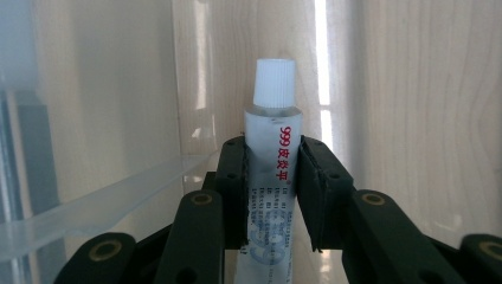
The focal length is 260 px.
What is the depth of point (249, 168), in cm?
9.5
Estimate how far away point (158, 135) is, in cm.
13.7
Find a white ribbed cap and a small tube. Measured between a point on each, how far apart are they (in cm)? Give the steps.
White ribbed cap: pixel (274, 83), depth ≈ 8.7 cm
Small tube: pixel (272, 147), depth ≈ 9.0 cm
Offset across the image ≈ 2.2 cm
Depth offset = 9.0 - 8.7 = 0.3 cm
Distance = sqrt(offset across the image^2 + depth offset^2) = sqrt(2.2^2 + 0.3^2) = 2.2 cm
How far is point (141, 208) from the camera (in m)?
0.141
